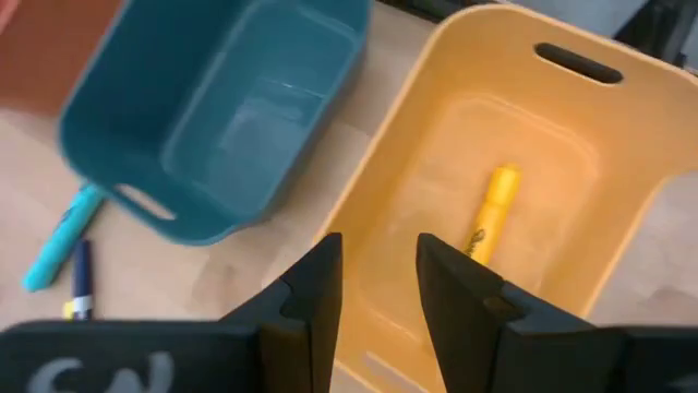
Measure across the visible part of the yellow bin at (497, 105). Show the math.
Actual size ≈ 14.3 cm
Edges: (373, 142), (608, 275)
Size in pixels = √((608 - 373)² + (275 - 142)²) = 270 px
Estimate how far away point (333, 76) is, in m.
0.27
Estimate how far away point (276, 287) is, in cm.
6.9
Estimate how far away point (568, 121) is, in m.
0.23
